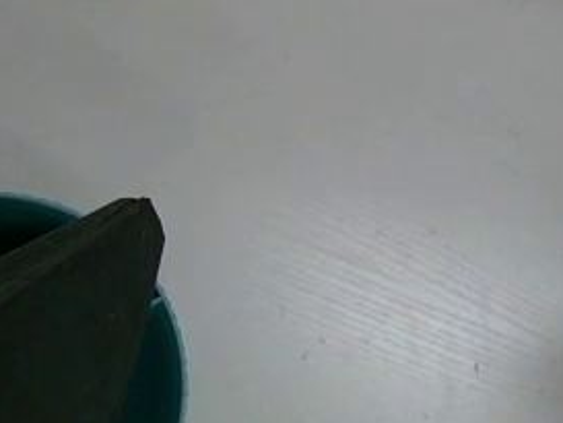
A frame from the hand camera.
pixel 405,384 range from camera (inches): 17.2
nearest pick (pixel 71,395, pixel 312,417): pixel 71,395
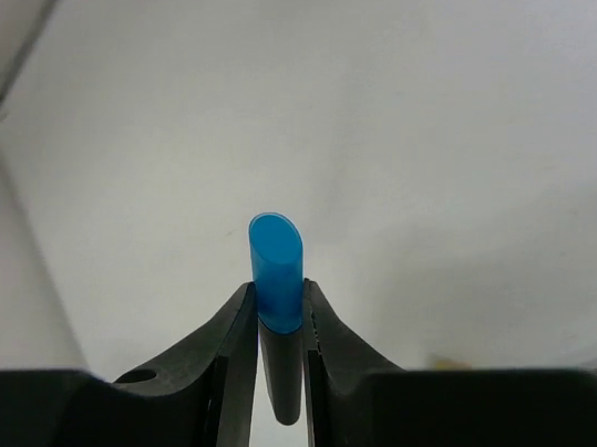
pixel 578,199 range from camera (inches): 7.7
nearest pick (pixel 386,264, pixel 96,127): pixel 386,264
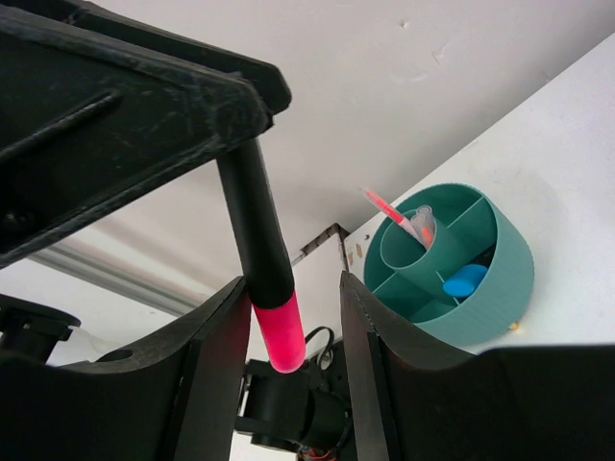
pixel 211,122 range from camera (inches): 3.7
nearest pick (pixel 72,281, pixel 447,25): pixel 447,25
